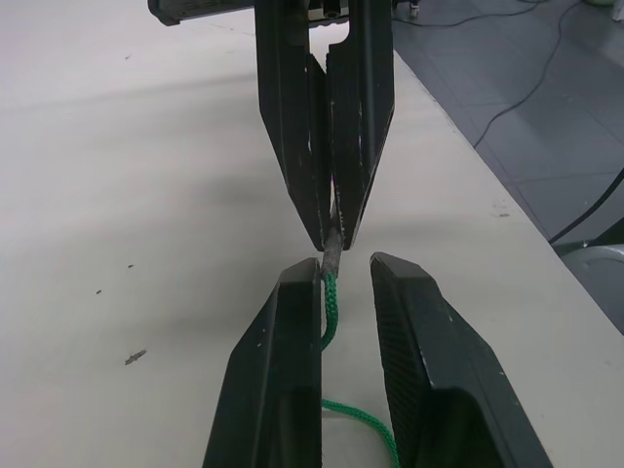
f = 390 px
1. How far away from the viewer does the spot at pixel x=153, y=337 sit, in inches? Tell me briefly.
Its depth is about 5.3 inches.
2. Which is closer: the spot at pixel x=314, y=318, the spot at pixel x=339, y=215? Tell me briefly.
That's the spot at pixel x=314, y=318.
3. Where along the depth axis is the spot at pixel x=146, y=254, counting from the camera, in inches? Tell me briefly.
That's 6.4 inches.
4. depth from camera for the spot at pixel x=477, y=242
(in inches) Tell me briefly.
It's 6.2 inches away.
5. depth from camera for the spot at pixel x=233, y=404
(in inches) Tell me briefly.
About 2.4 inches from the camera.
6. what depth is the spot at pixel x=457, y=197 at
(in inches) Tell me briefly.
It's roughly 7.0 inches from the lens.
